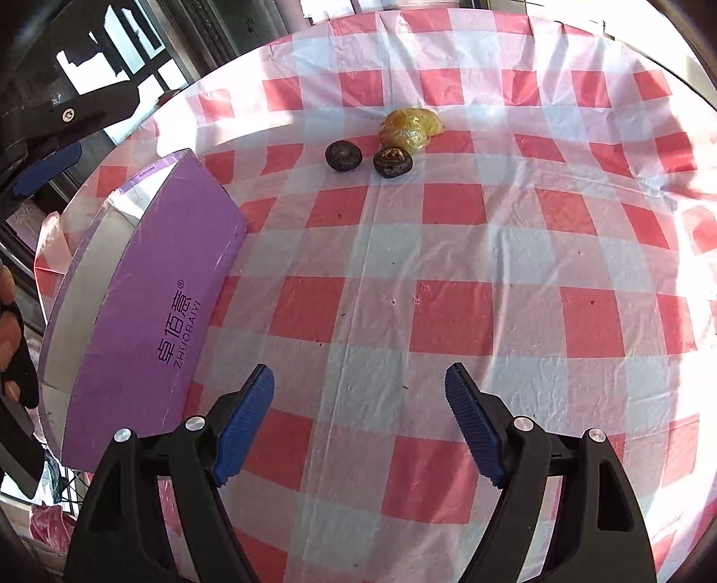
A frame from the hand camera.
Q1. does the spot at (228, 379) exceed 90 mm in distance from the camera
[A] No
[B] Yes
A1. [B] Yes

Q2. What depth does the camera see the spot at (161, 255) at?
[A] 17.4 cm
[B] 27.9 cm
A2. [A] 17.4 cm

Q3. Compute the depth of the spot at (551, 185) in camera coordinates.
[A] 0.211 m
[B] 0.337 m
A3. [A] 0.211 m

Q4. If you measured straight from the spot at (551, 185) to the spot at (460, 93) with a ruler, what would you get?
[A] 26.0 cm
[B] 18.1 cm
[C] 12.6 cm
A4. [B] 18.1 cm

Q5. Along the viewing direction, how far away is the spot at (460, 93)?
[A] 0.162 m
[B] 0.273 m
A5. [B] 0.273 m

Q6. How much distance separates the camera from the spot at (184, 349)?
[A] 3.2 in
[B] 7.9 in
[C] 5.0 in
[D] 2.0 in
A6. [B] 7.9 in

